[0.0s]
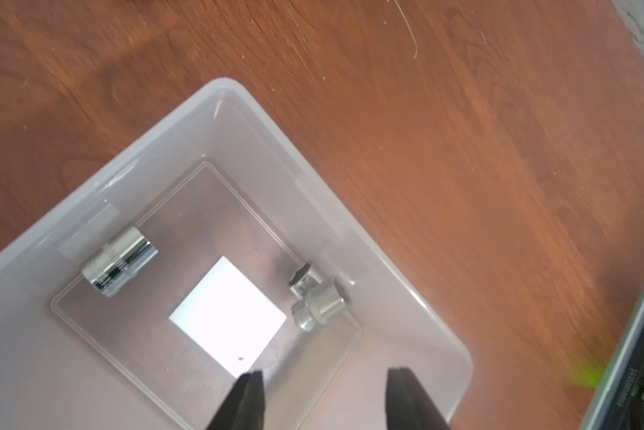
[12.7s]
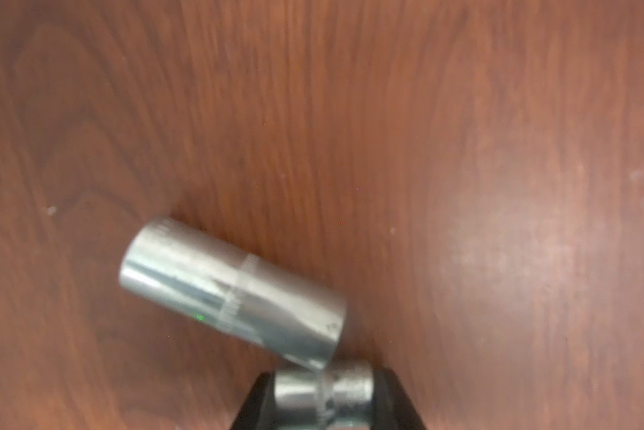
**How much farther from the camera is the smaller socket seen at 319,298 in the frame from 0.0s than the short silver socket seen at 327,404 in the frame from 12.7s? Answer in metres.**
0.101 meters

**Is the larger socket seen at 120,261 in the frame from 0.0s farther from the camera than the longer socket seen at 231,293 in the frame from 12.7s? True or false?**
true

